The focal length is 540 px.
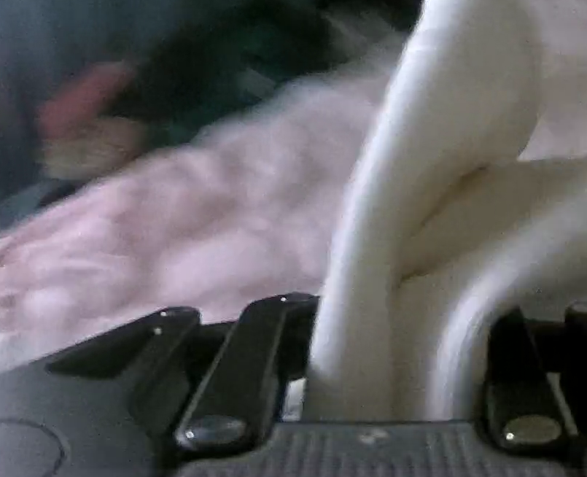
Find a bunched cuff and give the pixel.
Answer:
[440, 130]

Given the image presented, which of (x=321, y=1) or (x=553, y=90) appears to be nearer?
(x=553, y=90)

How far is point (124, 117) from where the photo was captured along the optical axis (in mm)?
1132

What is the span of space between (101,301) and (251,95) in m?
0.712

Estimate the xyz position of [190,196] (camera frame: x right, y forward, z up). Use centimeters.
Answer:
(-8.8, 45.7, 3.4)

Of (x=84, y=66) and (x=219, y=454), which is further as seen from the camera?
(x=84, y=66)

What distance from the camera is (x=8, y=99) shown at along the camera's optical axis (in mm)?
1293

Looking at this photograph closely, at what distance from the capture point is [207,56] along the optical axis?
112.0cm

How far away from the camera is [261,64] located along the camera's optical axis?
1056 mm

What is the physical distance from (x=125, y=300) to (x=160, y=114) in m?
0.791

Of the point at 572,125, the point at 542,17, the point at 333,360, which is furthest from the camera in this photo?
the point at 542,17

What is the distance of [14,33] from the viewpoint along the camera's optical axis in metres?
1.234

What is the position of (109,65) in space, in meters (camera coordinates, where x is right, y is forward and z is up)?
(-0.488, 1.300, 0.427)

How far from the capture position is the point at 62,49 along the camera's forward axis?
129.1 cm

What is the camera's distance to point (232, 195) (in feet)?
1.462

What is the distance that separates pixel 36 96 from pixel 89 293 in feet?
3.746

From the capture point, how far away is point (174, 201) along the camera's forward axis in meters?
0.458

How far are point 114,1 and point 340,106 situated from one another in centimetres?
105.8
